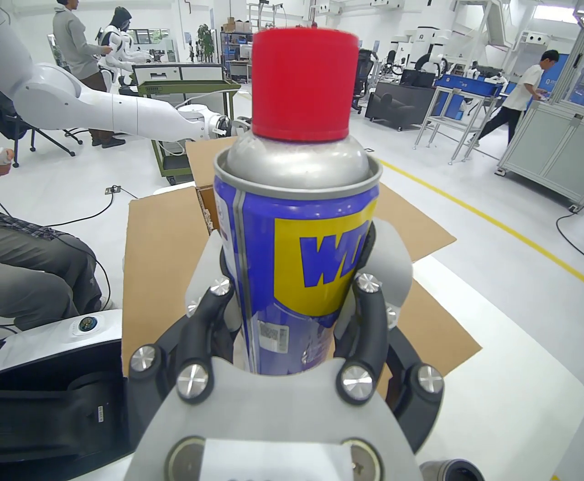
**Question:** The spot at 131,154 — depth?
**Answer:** ~227.2 cm

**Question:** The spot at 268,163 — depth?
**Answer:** ~6.7 cm

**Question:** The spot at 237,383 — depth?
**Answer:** ~5.8 cm

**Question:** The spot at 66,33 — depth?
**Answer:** ~166.7 cm

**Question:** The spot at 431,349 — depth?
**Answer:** ~21.5 cm

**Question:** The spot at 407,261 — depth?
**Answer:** ~8.9 cm

